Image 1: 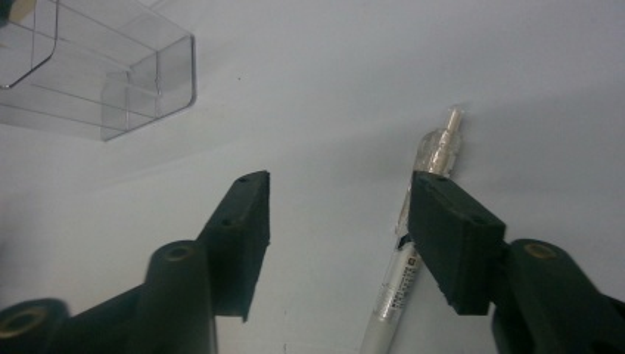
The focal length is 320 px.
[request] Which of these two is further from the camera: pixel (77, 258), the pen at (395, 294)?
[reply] Ranking pixel (77, 258) and the pen at (395, 294) by depth, the farther comes out as pixel (77, 258).
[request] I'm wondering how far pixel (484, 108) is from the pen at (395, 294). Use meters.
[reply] As the crow flies, the pen at (395, 294) to pixel (484, 108) is 0.089 meters.
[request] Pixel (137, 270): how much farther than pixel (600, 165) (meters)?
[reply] Pixel (137, 270) sits deeper in the scene than pixel (600, 165), by 0.127 meters.
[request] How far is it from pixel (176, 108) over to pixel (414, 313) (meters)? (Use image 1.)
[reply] Pixel (176, 108) and pixel (414, 313) are 0.207 meters apart.
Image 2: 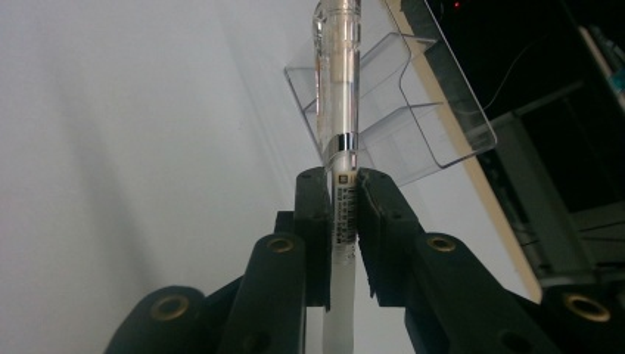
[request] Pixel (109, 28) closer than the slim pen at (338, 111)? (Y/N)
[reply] N
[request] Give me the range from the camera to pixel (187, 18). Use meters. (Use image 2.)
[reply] Seen from the camera, pixel (187, 18) lies at a depth of 0.229 meters.
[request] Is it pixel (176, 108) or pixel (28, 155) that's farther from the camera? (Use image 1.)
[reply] In terms of distance to the camera, between pixel (176, 108) and pixel (28, 155) the larger belongs to pixel (28, 155).
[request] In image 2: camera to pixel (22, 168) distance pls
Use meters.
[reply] Judging by eye, pixel (22, 168) is 0.144 meters from the camera.
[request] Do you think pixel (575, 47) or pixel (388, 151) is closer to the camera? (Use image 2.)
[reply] Comparing pixel (575, 47) with pixel (388, 151), the nearer to the camera is pixel (388, 151).
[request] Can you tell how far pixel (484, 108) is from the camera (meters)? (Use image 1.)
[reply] The distance between the lens and pixel (484, 108) is 0.138 meters.
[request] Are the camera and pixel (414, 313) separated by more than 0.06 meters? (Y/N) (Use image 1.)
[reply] Y
